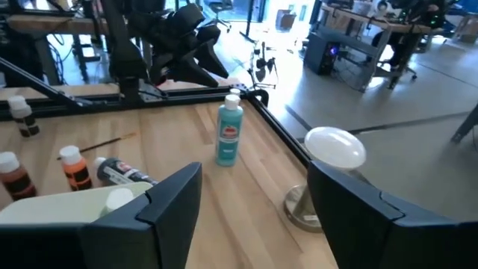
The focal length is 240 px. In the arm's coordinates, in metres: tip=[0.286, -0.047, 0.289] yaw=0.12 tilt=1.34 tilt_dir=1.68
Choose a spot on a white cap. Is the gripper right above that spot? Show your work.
White cap: pixel (70, 155)
Spot straight below the gripper: below the image
Error right in the image ~ -0.271 m
Error up in the image ~ 0.222 m
Image right, in the arm's axes = (cos(yaw), sin(yaw)) = (cos(0.12), sin(0.12)) = (0.993, 0.120)
Image up, in the arm's axes = (-sin(yaw), cos(yaw)) = (-0.120, 0.993)
Move = error right * image right + error up * image up = -0.271 * (0.993, 0.120) + 0.222 * (-0.120, 0.993) = (-0.296, 0.188) m
Goal = tip + move = (0.286, -0.047) + (-0.296, 0.188) = (-0.010, 0.141) m
Length of the move = sqrt((-0.296)**2 + 0.188**2) = 0.351 m
Lined up (within 0.02 m)? 0.351 >= 0.02, so no
